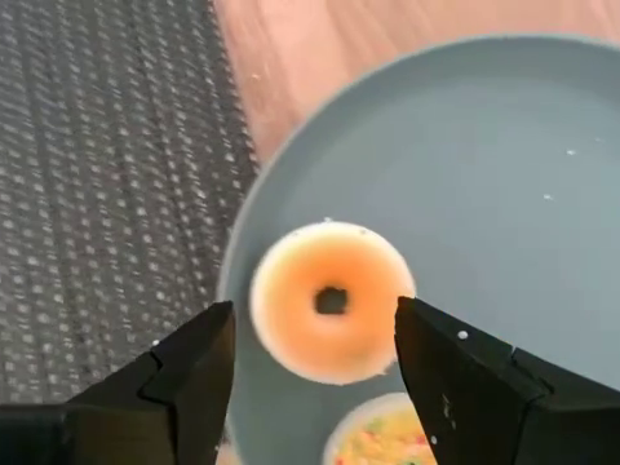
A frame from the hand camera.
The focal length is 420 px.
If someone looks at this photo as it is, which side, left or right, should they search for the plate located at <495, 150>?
right
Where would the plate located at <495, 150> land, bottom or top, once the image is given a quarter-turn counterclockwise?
top
